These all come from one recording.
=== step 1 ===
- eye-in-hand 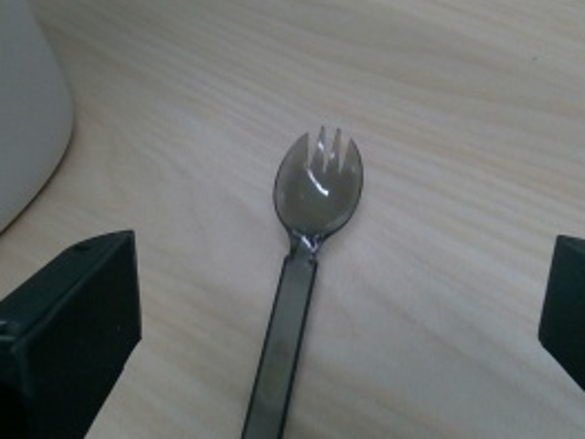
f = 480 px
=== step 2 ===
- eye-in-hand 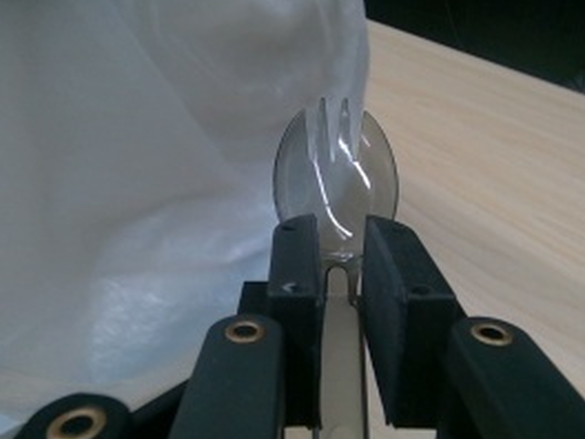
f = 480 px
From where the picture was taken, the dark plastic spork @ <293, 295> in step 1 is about 6.1 inches away.
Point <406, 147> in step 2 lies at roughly 16.6 inches from the camera.
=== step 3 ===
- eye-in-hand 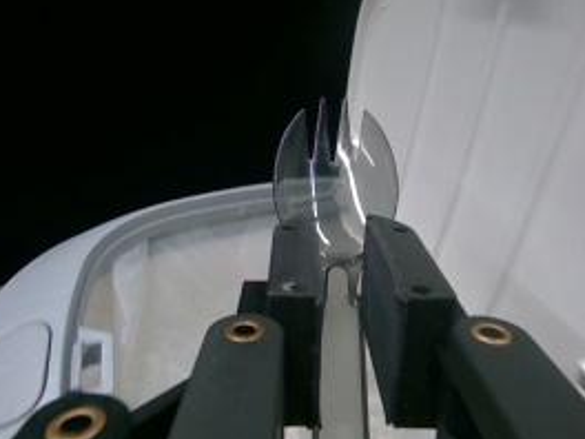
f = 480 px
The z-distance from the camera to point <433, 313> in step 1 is 6.1 inches.
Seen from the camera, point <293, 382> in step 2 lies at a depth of 3.0 inches.
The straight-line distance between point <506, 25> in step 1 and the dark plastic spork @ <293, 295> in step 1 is 6.6 inches.
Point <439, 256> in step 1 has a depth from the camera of 6.5 inches.
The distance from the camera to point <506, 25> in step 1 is 8.8 inches.
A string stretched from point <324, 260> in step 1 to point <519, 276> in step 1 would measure 2.6 inches.
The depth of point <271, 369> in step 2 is 2.5 inches.
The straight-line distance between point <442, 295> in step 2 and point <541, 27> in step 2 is 65.8 inches.
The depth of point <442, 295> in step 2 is 2.8 inches.
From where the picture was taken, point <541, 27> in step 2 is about 57.2 inches away.
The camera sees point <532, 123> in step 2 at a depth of 16.8 inches.
